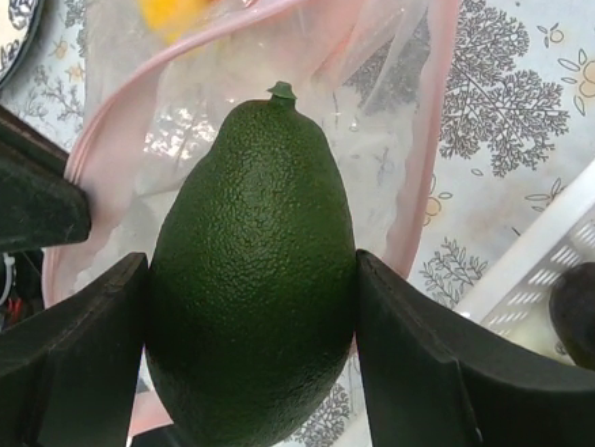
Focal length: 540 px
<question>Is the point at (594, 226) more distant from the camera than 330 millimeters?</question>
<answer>no</answer>
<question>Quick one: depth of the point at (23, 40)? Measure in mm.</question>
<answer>About 425 millimeters.</answer>
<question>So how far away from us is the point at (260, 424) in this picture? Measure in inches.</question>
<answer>5.1 inches from the camera.</answer>
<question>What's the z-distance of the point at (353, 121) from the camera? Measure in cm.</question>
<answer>Its depth is about 30.2 centimeters.</answer>
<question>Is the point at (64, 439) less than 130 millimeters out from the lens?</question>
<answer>yes</answer>
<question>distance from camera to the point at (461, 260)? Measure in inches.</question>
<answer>The point at (461, 260) sits about 11.0 inches away.</answer>
